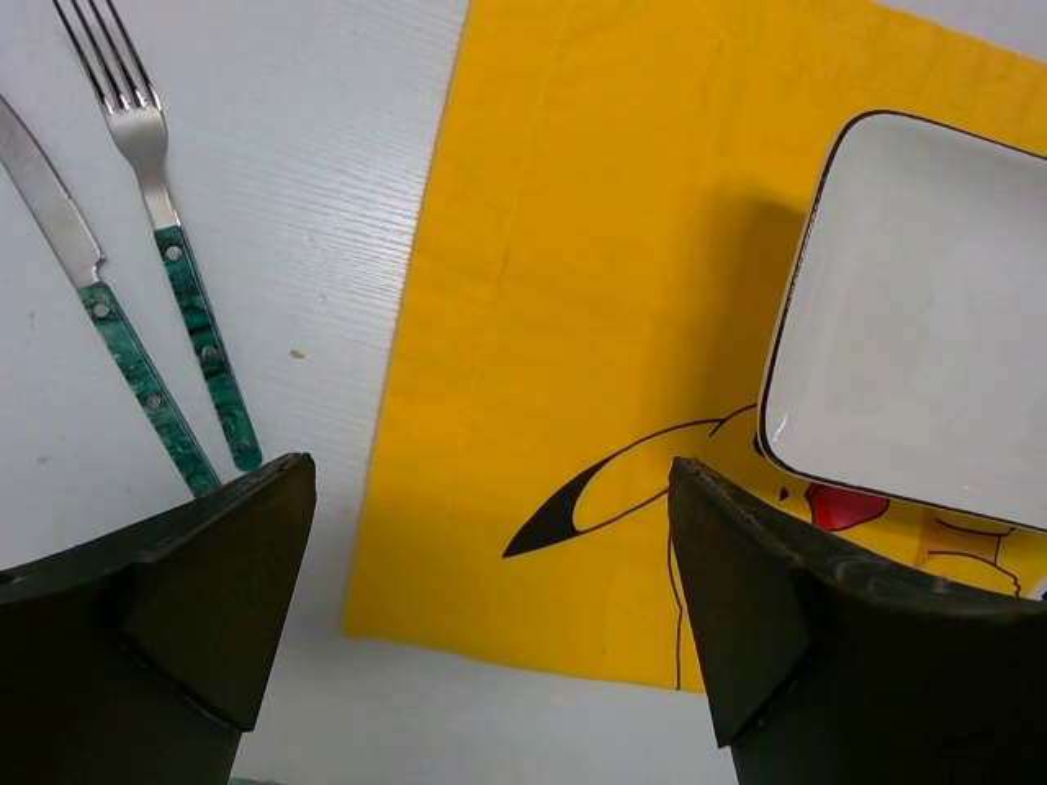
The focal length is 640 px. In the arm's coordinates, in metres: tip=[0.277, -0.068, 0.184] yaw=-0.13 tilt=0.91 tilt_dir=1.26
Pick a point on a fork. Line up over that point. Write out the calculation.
Fork: pixel (110, 61)
Going straight down, the gripper lands at: (423, 434)
Gap right in the image ~ -0.141 m
Gap up in the image ~ 0.167 m
Image right, in the arm's axes = (cos(yaw), sin(yaw)) = (cos(-0.13), sin(-0.13)) = (0.992, -0.130)
Image up, in the arm's axes = (-sin(yaw), cos(yaw)) = (0.130, 0.992)
Move = gap right * image right + gap up * image up = -0.141 * (0.992, -0.130) + 0.167 * (0.130, 0.992) = (-0.118, 0.184) m
Goal = tip + move = (0.277, -0.068) + (-0.118, 0.184) = (0.159, 0.116) m
Distance to move = sqrt((-0.118)**2 + 0.184**2) = 0.219 m
Lined up before the move (within 0.02 m)? 0.219 >= 0.02, so no
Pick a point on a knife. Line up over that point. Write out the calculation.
Knife: pixel (44, 195)
Going straight down, the gripper lands at: (423, 434)
Gap right in the image ~ -0.168 m
Gap up in the image ~ 0.106 m
Image right, in the arm's axes = (cos(yaw), sin(yaw)) = (cos(-0.13), sin(-0.13)) = (0.992, -0.130)
Image up, in the arm's axes = (-sin(yaw), cos(yaw)) = (0.130, 0.992)
Move = gap right * image right + gap up * image up = -0.168 * (0.992, -0.130) + 0.106 * (0.130, 0.992) = (-0.153, 0.127) m
Goal = tip + move = (0.277, -0.068) + (-0.153, 0.127) = (0.124, 0.059) m
Distance to move = sqrt((-0.153)**2 + 0.127**2) = 0.199 m
Lined up before the move (within 0.02 m)? 0.199 >= 0.02, so no
